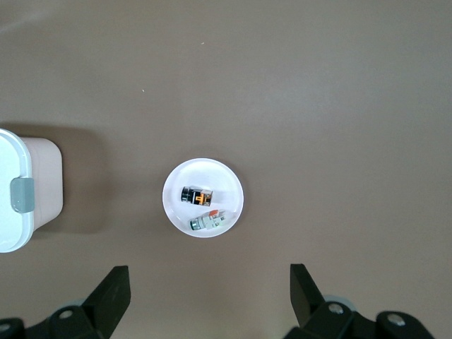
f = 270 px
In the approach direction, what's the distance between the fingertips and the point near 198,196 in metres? 0.438 m
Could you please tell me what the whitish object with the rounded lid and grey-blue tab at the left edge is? A lidded container
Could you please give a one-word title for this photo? Tabletop
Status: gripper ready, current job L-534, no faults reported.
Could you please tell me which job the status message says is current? L-534
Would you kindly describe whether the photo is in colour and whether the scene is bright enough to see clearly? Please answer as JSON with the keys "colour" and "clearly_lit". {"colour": true, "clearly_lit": true}
